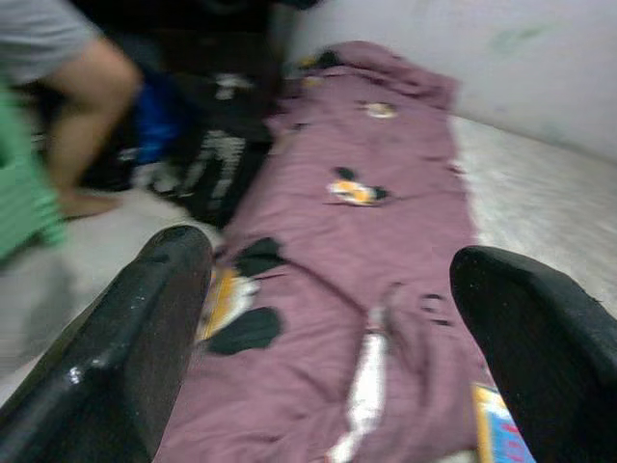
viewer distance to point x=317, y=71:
50.1 in.
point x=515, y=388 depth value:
3.0 in.
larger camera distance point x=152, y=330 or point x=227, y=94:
Point x=227, y=94.
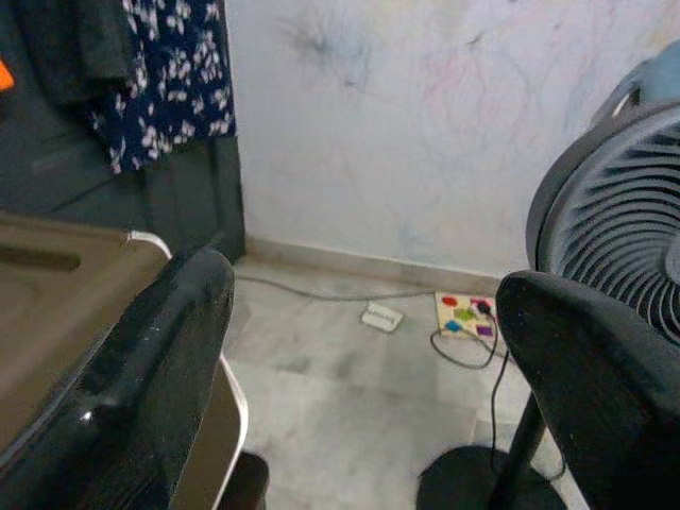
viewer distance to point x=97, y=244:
12.1 in.
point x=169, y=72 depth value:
35.1 in.
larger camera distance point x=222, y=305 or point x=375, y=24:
Point x=375, y=24.
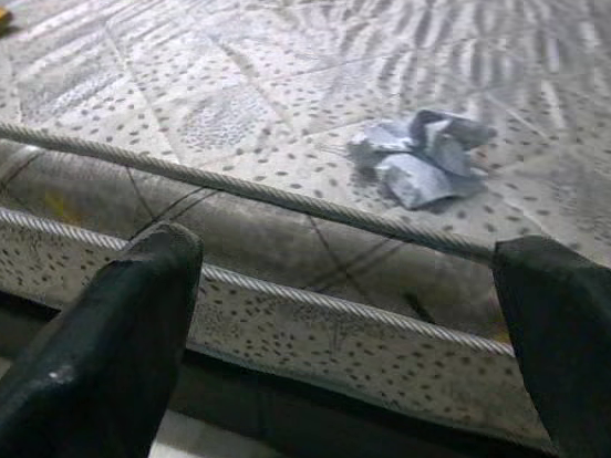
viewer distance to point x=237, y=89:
16.7 in.
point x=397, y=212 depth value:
12.3 in.
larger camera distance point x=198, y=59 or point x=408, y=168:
Point x=198, y=59.
